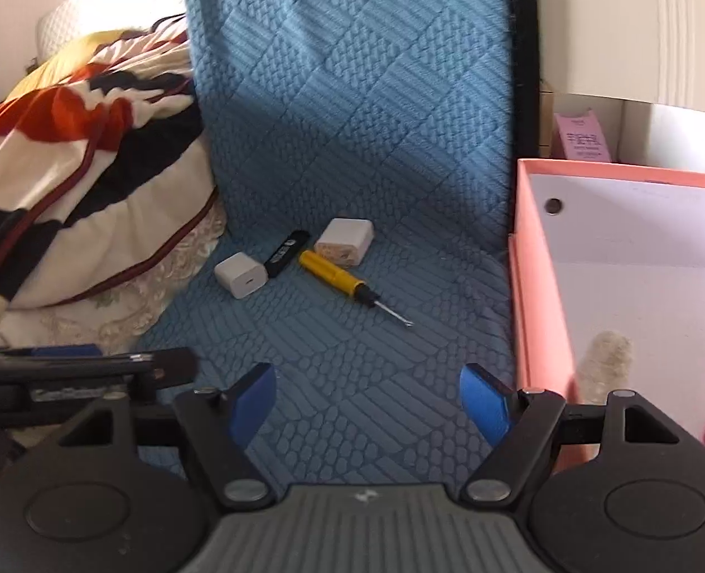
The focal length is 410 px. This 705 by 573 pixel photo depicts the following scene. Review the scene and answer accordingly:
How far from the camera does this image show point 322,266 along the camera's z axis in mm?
430

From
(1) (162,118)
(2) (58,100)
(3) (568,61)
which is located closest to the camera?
(3) (568,61)

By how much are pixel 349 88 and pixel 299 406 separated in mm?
306

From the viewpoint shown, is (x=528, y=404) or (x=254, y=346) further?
(x=254, y=346)

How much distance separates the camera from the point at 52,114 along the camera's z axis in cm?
35.2

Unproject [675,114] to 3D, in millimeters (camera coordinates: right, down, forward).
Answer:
(814, -425, 739)

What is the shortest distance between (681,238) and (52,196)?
632 mm

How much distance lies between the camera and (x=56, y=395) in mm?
105

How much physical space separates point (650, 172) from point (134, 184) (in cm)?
52.3

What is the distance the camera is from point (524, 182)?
32.6cm

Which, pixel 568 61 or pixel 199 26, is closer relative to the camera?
pixel 568 61

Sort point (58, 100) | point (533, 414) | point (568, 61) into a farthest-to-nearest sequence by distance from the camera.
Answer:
1. point (58, 100)
2. point (568, 61)
3. point (533, 414)

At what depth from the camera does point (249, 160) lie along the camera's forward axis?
468 mm

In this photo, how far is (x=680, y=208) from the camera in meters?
0.322

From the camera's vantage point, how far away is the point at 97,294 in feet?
1.145

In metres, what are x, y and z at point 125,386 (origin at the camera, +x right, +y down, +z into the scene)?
(-0.081, 0.036, 0.129)

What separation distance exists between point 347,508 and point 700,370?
369 millimetres

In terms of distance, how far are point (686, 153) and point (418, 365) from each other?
90.5 centimetres

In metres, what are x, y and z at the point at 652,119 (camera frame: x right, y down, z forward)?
(0.873, -0.479, 0.900)

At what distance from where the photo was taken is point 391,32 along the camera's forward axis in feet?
1.116

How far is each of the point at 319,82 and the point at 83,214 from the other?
27.2 cm

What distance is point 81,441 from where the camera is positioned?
0.069 metres

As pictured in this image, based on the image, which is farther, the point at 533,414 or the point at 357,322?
the point at 357,322
